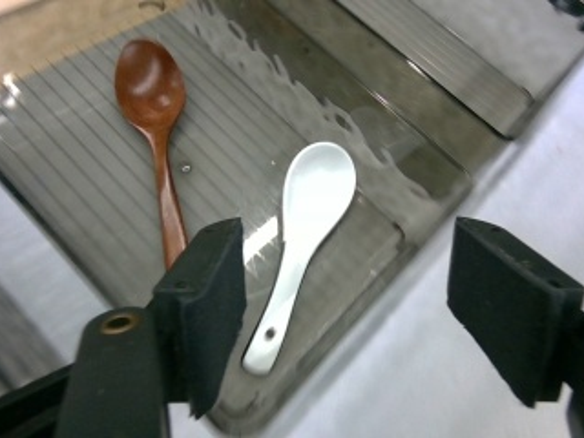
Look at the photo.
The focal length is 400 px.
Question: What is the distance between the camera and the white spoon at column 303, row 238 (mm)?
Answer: Roughly 225 mm.

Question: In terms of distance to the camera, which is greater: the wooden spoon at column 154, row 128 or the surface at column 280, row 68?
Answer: The surface at column 280, row 68.

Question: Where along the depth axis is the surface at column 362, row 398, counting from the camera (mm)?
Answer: Roughly 211 mm.

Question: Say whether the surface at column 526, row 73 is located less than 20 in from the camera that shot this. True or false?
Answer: True.

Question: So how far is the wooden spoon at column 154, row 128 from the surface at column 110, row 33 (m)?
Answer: Roughly 0.095 m.

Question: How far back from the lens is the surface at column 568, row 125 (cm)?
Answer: Roughly 31.7 cm.

